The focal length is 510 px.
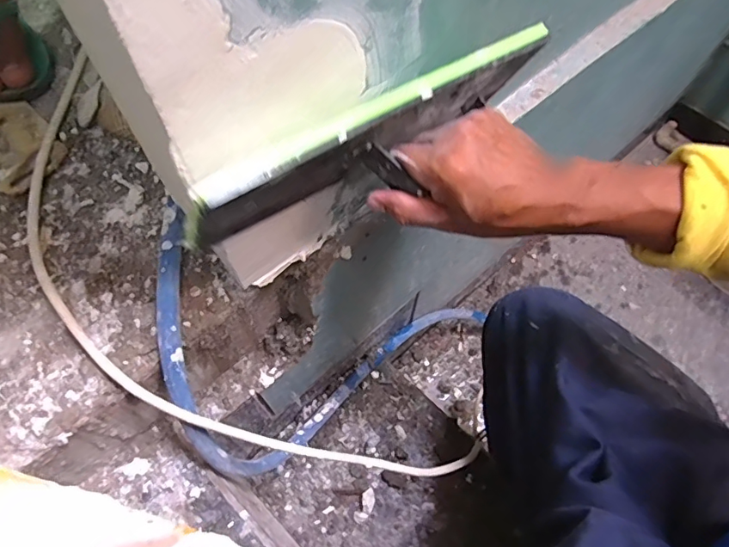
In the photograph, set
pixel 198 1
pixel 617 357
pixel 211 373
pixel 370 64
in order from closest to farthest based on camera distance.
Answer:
pixel 198 1
pixel 370 64
pixel 617 357
pixel 211 373

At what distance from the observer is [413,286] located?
739mm

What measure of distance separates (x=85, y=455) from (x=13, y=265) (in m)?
0.196

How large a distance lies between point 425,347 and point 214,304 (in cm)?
62.8

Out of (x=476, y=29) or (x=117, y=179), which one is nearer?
(x=476, y=29)

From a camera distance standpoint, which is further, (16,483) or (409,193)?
(409,193)

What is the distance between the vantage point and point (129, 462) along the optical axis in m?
0.545

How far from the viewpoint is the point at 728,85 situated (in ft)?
3.787

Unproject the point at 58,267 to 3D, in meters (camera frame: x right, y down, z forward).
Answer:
(-0.297, -0.006, 0.494)

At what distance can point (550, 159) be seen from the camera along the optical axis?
1.231ft

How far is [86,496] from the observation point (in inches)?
7.26

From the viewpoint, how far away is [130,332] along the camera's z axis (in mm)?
460

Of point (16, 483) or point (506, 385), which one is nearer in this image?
point (16, 483)

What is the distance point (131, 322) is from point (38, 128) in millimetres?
268

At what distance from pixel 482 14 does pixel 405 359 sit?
0.711 metres

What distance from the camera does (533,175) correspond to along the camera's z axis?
36.7 centimetres

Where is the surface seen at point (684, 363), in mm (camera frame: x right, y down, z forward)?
(665, 187, 1062)

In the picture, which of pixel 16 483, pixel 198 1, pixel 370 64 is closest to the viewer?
pixel 16 483

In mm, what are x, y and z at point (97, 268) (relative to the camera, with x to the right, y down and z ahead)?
(-257, -5, 492)

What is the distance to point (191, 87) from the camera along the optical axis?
0.273 metres

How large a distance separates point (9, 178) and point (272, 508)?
0.521 meters

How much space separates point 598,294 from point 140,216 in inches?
38.69

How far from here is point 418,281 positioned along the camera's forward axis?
74.0 cm
